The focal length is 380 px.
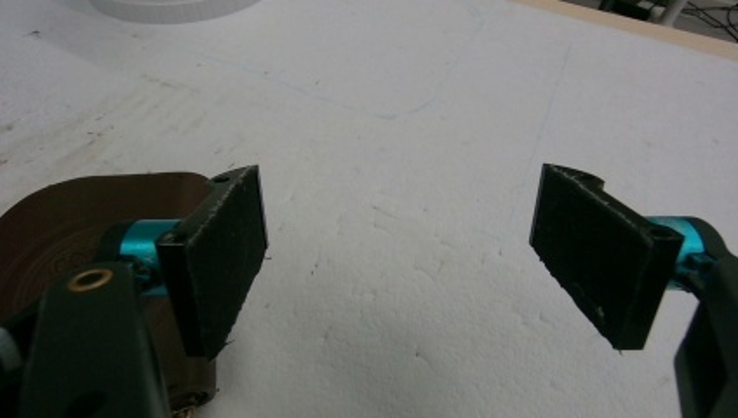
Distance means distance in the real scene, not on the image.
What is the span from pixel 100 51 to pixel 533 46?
12.78 inches

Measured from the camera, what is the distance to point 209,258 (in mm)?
78

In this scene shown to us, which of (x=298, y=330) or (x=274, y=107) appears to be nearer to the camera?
(x=298, y=330)

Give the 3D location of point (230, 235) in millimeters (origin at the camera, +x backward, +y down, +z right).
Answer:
(-89, 6, -32)

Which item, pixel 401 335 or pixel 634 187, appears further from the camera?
pixel 634 187

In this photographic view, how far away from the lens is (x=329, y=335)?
15.5 cm

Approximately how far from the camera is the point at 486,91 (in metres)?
0.255

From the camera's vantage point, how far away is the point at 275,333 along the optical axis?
155 millimetres

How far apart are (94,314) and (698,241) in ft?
0.363

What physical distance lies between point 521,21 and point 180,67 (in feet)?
0.885

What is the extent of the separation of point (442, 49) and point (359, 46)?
63 millimetres

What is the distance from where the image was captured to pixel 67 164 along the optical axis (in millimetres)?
208

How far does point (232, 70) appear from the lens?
0.865 ft

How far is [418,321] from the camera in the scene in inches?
6.26

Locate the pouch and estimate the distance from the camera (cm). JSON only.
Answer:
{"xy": [60, 227], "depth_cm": 15.3}

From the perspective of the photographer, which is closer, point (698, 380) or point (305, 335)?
point (698, 380)

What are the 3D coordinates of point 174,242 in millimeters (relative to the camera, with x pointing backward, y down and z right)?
(-71, 6, -36)

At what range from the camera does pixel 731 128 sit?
0.780ft
